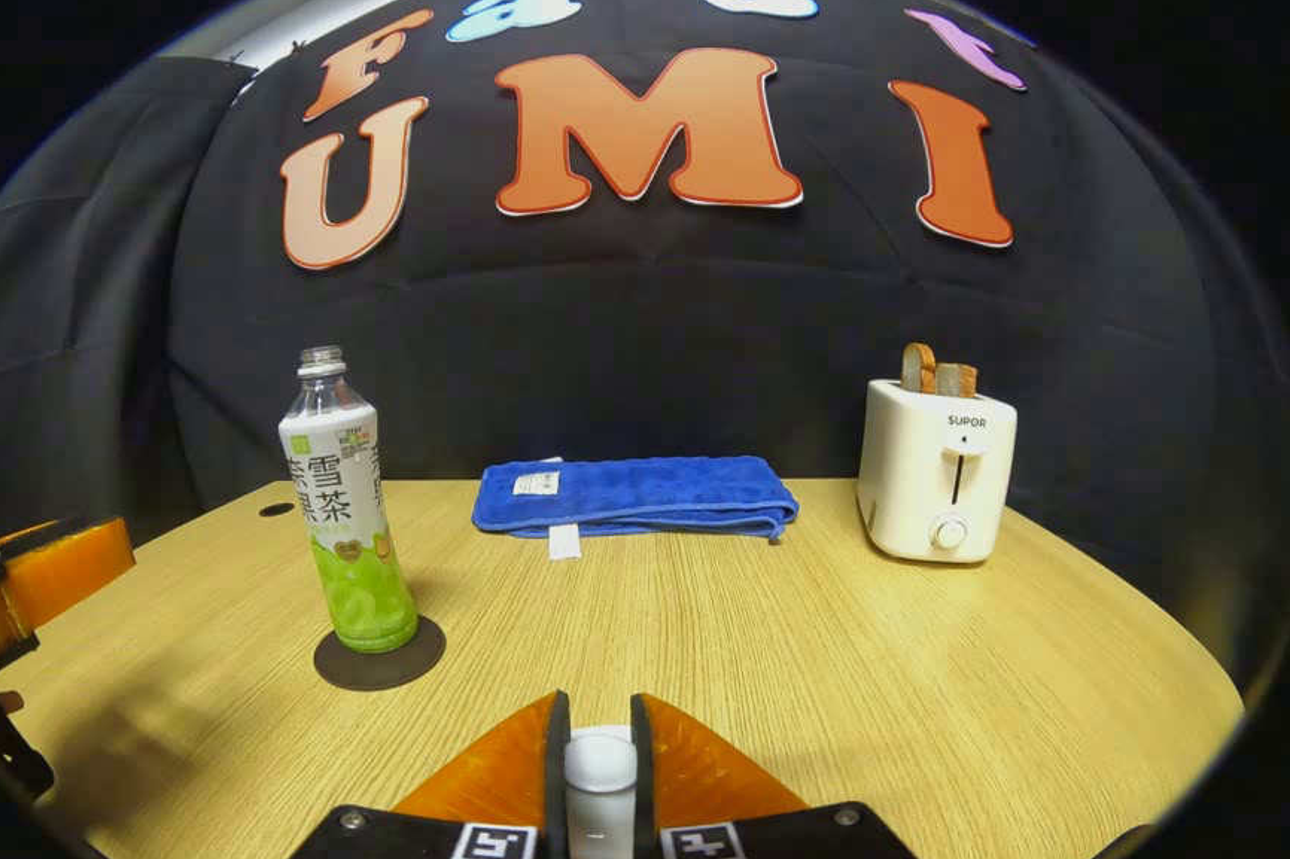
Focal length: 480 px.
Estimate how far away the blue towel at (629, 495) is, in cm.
59.2
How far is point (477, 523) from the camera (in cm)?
53.7
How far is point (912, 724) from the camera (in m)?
0.189
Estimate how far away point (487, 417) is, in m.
0.676
